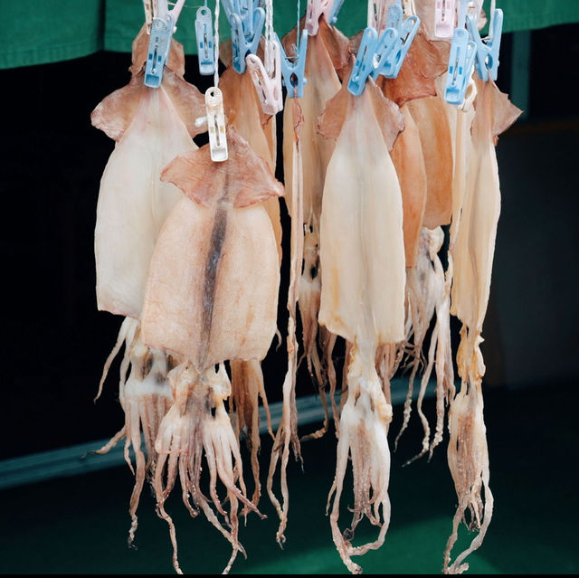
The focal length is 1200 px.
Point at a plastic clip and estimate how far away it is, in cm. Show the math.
Pixel: (460, 66)
Endpoints: (453, 103), (464, 28)
Size in pixels = √((464 - 453)² + (103 - 28)²) = 76 px
Physical size ≈ 6.2 cm
Depth = focal length · physical size / size in pixels = 1200 · 6.2 / 76 = 97.9 cm
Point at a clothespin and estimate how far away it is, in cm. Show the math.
Pixel: (216, 125)
Endpoints: (213, 86), (219, 162)
Size in pixels = √((219 - 213)² + (162 - 86)²) = 76 px
Physical size ≈ 6.0 cm
Depth = focal length · physical size / size in pixels = 1200 · 6.0 / 76 = 94.7 cm
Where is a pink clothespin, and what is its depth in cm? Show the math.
Pixel: (267, 81)
Endpoints: (270, 43), (272, 113)
Size in pixels = √((272 - 270)² + (113 - 43)²) = 70 px
Physical size ≈ 5.7 cm
Depth = focal length · physical size / size in pixels = 1200 · 5.7 / 70 = 97.7 cm
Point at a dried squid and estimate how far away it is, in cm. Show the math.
Pixel: (138, 233)
Endpoints: (131, 541), (146, 34)
Size in pixels = √((146 - 131)² + (541 - 34)²) = 507 px
Physical size ≈ 42.6 cm
Depth = focal length · physical size / size in pixels = 1200 · 42.6 / 507 = 100.8 cm
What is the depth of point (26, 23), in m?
1.221
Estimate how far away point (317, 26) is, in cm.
108.3
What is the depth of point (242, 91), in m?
1.069
